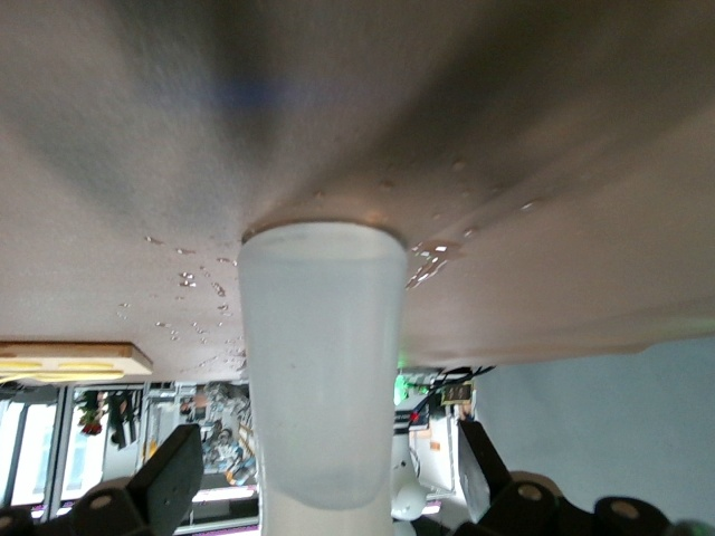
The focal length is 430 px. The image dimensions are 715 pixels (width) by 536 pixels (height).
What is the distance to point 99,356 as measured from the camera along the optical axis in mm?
460

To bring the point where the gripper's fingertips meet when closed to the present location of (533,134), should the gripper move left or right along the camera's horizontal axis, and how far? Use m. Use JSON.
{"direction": "right", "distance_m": 0.054}

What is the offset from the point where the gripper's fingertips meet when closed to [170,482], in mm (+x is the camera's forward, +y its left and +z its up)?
(-40, 44, -2)

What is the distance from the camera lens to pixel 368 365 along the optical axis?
0.534 ft

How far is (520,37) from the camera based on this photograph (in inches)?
3.05

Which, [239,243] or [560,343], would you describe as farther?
[560,343]

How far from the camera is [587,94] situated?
0.09 m

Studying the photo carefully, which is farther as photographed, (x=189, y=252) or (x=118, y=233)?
(x=189, y=252)

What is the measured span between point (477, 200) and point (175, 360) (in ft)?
2.44

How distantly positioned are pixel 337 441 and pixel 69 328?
1.111 feet

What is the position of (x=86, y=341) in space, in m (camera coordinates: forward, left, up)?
(0.453, 0.289, -0.076)

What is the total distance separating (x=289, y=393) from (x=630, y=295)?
268 mm

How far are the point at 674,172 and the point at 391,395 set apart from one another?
4.91 inches

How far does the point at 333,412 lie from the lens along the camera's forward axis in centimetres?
15.6

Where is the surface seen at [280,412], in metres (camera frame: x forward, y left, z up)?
(0.160, 0.029, -0.053)

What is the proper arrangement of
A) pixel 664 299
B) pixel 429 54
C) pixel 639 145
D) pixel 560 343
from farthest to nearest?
pixel 560 343
pixel 664 299
pixel 639 145
pixel 429 54

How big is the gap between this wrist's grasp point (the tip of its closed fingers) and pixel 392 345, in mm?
41

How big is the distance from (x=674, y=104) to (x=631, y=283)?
0.678 feet

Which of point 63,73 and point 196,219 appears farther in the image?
point 196,219

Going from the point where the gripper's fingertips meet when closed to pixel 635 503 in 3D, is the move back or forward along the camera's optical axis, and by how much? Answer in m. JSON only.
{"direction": "back", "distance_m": 0.069}

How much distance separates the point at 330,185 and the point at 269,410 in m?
0.09

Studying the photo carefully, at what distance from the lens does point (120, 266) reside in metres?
0.20

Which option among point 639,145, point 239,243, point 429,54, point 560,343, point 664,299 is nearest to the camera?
point 429,54

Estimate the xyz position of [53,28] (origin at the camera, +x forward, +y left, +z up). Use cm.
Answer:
(7.2, 5.2, 4.1)

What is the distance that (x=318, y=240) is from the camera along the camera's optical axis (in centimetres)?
15.7

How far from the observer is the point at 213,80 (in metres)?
0.09

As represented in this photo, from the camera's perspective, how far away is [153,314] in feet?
1.06
